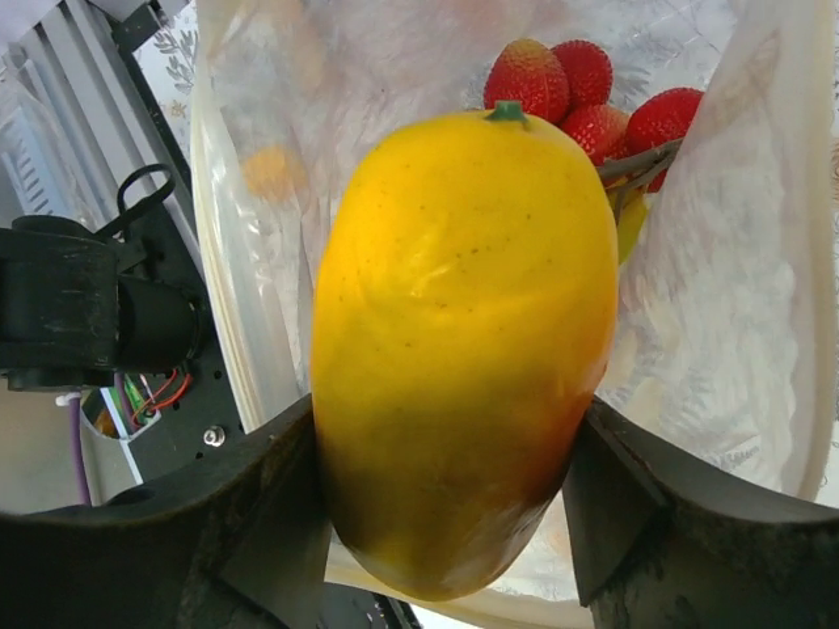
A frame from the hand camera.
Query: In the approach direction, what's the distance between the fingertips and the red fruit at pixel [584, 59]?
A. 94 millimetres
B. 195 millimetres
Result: B
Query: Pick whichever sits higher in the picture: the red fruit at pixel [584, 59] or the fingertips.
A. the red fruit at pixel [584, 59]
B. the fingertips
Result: A
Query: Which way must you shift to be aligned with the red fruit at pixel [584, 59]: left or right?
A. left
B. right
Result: B
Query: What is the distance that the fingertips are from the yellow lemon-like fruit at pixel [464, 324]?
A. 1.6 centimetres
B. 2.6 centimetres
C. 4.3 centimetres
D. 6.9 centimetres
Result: D
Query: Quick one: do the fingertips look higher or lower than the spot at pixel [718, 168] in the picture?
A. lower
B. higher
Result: A
